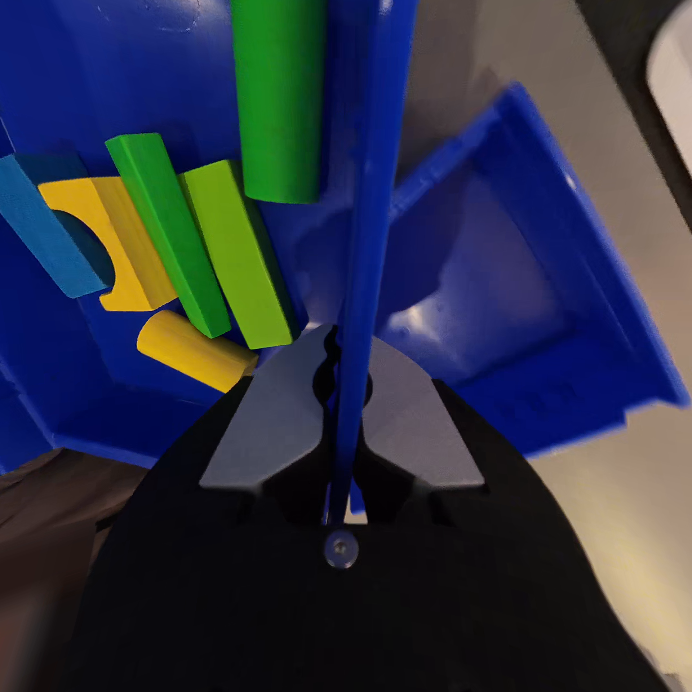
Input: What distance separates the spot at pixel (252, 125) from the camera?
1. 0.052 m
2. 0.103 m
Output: 2
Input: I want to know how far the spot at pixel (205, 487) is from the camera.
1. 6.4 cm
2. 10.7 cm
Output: 1
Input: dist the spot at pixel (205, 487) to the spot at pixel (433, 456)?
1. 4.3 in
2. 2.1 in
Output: 2
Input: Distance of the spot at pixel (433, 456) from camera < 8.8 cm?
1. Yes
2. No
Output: 1
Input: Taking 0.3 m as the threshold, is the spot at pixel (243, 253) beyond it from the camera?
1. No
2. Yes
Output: 1
